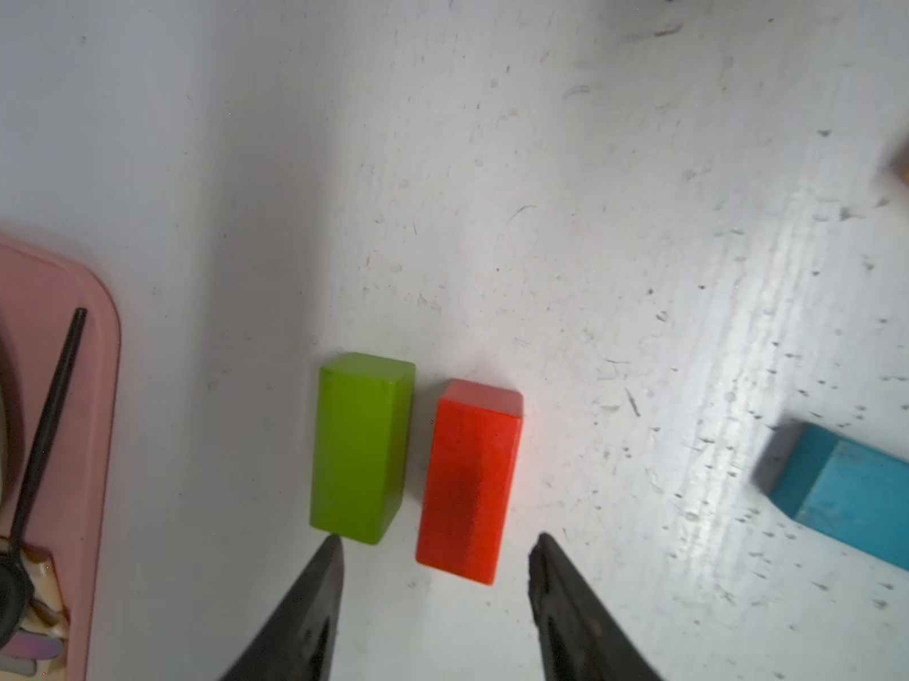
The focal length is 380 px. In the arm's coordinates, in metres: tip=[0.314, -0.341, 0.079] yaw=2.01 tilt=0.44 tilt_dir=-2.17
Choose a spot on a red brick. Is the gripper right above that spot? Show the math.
Red brick: at (468, 481)
Going straight down, the gripper lands at: (463, 476)
Error right in the picture ~ 0.003 m
Error up in the picture ~ -0.001 m
Picture right, in the arm's axes = (cos(yaw), sin(yaw)) = (cos(2.01), sin(2.01)) = (-0.425, 0.905)
Picture up, in the arm's axes = (-sin(yaw), cos(yaw)) = (-0.905, -0.425)
Move = error right * picture right + error up * picture up = 0.003 * (-0.425, 0.905) + (-0.001) * (-0.905, -0.425) = (0.000, 0.003) m
Goal = tip + move = (0.314, -0.341) + (0.000, 0.003) = (0.314, -0.338) m
Length of the move = sqrt(0.000**2 + 0.003**2) = 0.003 m
Lined up (within 0.02 m)? 0.003 < 0.02, so yes
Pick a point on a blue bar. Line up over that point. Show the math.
Blue bar: at (885, 518)
Going straight down, the gripper lands at: (463, 476)
Error right in the picture ~ 0.130 m
Error up in the picture ~ -0.006 m
Picture right, in the arm's axes = (cos(yaw), sin(yaw)) = (cos(2.01), sin(2.01)) = (-0.425, 0.905)
Picture up, in the arm's axes = (-sin(yaw), cos(yaw)) = (-0.905, -0.425)
Move = error right * picture right + error up * picture up = 0.130 * (-0.425, 0.905) + (-0.006) * (-0.905, -0.425) = (-0.050, 0.120) m
Goal = tip + move = (0.314, -0.341) + (-0.050, 0.120) = (0.264, -0.221) m
Length of the move = sqrt((-0.050)**2 + 0.120**2) = 0.130 m
Lined up before the move (within 0.02 m)? 0.130 >= 0.02, so no
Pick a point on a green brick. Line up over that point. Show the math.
Green brick: at (361, 448)
Going straight down, the gripper lands at: (463, 476)
Error right in the picture ~ -0.037 m
Error up in the picture ~ 0.008 m
Picture right, in the arm's axes = (cos(yaw), sin(yaw)) = (cos(2.01), sin(2.01)) = (-0.425, 0.905)
Picture up, in the arm's axes = (-sin(yaw), cos(yaw)) = (-0.905, -0.425)
Move = error right * picture right + error up * picture up = -0.037 * (-0.425, 0.905) + 0.008 * (-0.905, -0.425) = (0.008, -0.037) m
Goal = tip + move = (0.314, -0.341) + (0.008, -0.037) = (0.322, -0.378) m
Length of the move = sqrt(0.008**2 + (-0.037)**2) = 0.038 m
Lined up before the move (within 0.02 m)? 0.038 >= 0.02, so no
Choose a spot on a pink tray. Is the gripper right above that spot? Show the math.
Pink tray: at (93, 354)
Going straight down, the gripper lands at: (463, 476)
Error right in the picture ~ -0.200 m
Error up in the picture ~ 0.031 m
Picture right, in the arm's axes = (cos(yaw), sin(yaw)) = (cos(2.01), sin(2.01)) = (-0.425, 0.905)
Picture up, in the arm's axes = (-sin(yaw), cos(yaw)) = (-0.905, -0.425)
Move = error right * picture right + error up * picture up = -0.200 * (-0.425, 0.905) + 0.031 * (-0.905, -0.425) = (0.057, -0.194) m
Goal = tip + move = (0.314, -0.341) + (0.057, -0.194) = (0.371, -0.535) m
Length of the move = sqrt(0.057**2 + (-0.194)**2) = 0.202 m
Lined up (within 0.02 m)? 0.202 >= 0.02, so no
